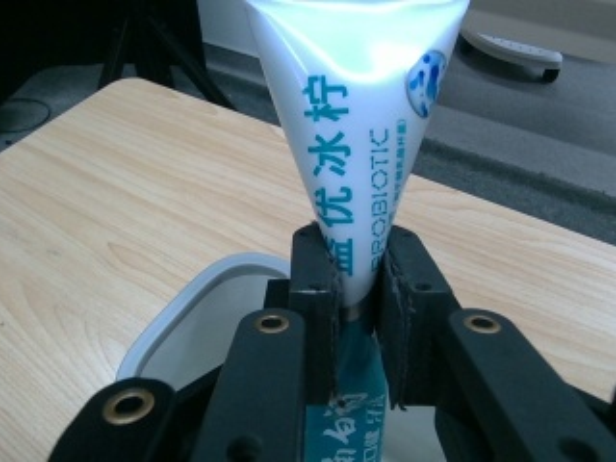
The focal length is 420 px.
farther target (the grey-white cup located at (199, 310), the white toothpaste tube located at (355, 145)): grey-white cup
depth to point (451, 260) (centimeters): 30.2
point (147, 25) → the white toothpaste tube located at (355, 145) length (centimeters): 138.1
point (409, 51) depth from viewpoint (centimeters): 6.7
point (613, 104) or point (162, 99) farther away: point (613, 104)
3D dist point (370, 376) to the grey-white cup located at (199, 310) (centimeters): 8.7
